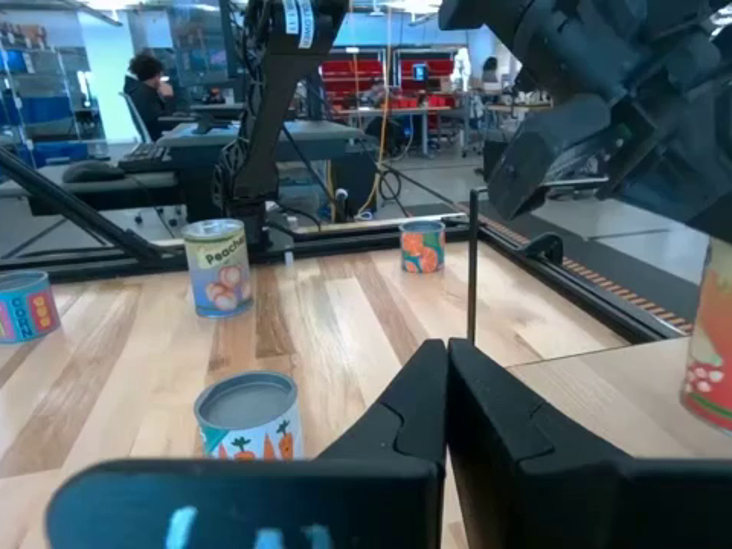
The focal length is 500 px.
Input: what depth is the spot at pixel column 267, row 26 at
(A) 46.5 cm
(B) 24.7 cm
Output: (A) 46.5 cm
Input: Compute the depth of the spot at pixel column 295, row 144 in camera coordinates.
(A) 201.6 cm
(B) 353.4 cm
(C) 115.0 cm
(D) 619.7 cm
Output: (C) 115.0 cm
Input: Is the spot at pixel column 80, row 77 further away from the camera than the spot at pixel column 250, row 99?
(A) Yes
(B) No
Output: (A) Yes
Input: The spot at pixel column 136, row 426 is how far from the camera?
(A) 67.8 cm
(B) 12.9 cm
(C) 39.0 cm
(D) 22.5 cm
Output: (C) 39.0 cm
Input: depth of the spot at pixel column 354, row 333
(A) 24.8 cm
(B) 51.3 cm
(C) 106.2 cm
Output: (B) 51.3 cm
Input: For this image, determine the depth of the spot at pixel column 258, row 199.
(A) 46.0 cm
(B) 113.8 cm
(C) 72.4 cm
(D) 29.3 cm
Output: (C) 72.4 cm
